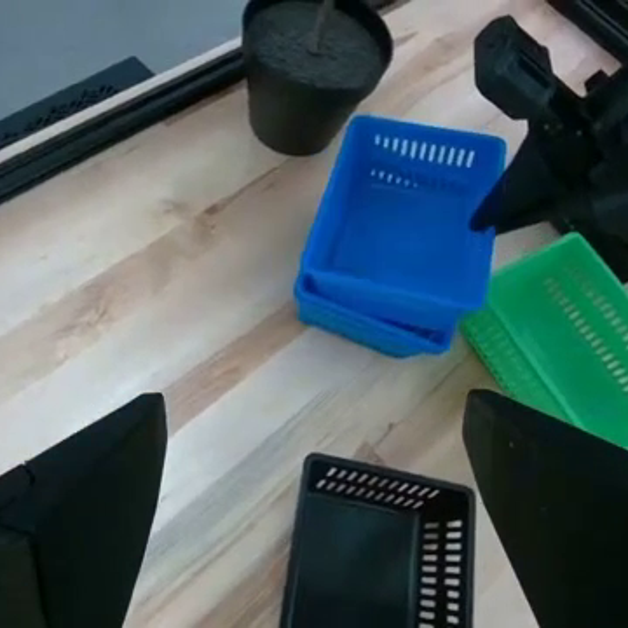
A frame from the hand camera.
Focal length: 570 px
Does the blue basket near (x=395, y=262) lie left or right of the jaws?
Answer: right
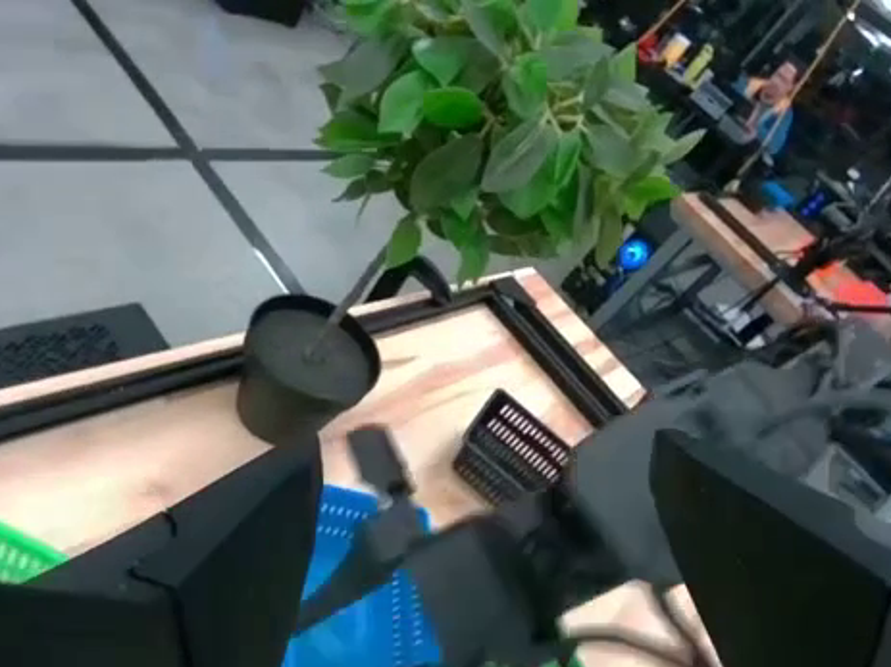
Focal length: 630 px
Does the blue basket near (x=374, y=641) lie left or right of the jaws?
Answer: left
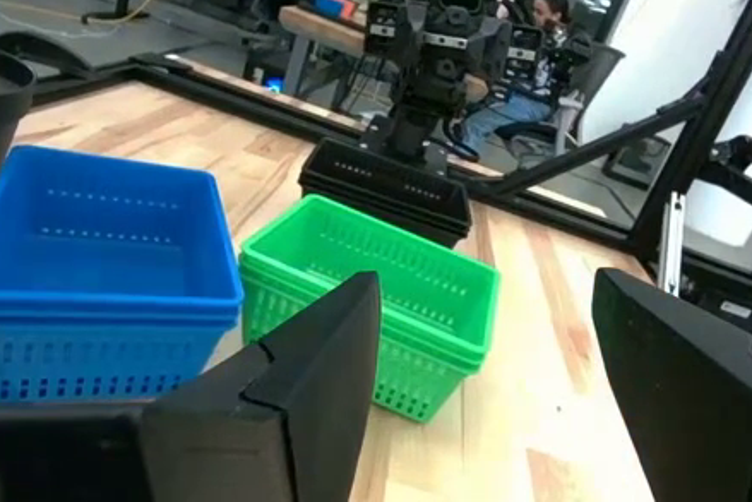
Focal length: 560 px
Does the blue basket near (x=96, y=276) lie left or right of the jaws?
Answer: left
